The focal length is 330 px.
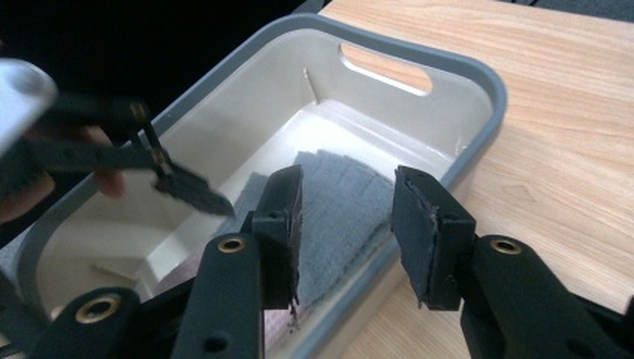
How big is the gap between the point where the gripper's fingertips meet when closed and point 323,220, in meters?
0.112

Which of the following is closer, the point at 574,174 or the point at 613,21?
the point at 574,174

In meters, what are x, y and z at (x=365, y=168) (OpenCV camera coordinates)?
(0.035, -0.008, 0.233)

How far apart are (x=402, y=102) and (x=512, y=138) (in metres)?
0.088

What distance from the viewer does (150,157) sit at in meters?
0.144

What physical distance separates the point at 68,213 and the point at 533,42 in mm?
398

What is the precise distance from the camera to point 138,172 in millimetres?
241

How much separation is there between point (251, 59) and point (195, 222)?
0.482 ft

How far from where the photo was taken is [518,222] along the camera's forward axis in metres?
0.211

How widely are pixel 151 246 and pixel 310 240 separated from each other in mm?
149

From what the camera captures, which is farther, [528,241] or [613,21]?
[613,21]

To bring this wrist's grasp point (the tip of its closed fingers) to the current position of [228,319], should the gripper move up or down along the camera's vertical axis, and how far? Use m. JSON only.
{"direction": "down", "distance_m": 0.016}

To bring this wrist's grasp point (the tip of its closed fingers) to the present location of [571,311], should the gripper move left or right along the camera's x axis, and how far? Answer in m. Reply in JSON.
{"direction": "right", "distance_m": 0.034}

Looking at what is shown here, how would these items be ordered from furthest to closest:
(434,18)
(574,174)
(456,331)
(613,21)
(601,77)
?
1. (434,18)
2. (613,21)
3. (601,77)
4. (574,174)
5. (456,331)

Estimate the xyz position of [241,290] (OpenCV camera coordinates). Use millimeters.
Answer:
(-14, 20, 59)

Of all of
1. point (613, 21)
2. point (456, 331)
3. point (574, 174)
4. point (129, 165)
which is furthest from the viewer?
point (613, 21)

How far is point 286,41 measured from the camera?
26.8 centimetres

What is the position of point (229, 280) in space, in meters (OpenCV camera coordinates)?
(-0.016, 0.019, 0.061)

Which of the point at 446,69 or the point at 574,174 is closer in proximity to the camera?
the point at 446,69

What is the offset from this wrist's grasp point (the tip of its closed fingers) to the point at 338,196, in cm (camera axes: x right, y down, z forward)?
(0.7, 0.6, 11.5)

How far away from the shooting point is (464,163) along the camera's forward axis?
14.7cm

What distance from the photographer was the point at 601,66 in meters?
0.255

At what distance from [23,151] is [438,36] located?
338 mm

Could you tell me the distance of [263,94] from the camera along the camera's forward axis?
0.934 ft

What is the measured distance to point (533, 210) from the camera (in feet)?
0.697

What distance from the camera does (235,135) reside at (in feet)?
0.931

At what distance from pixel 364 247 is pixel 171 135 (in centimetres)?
16.4
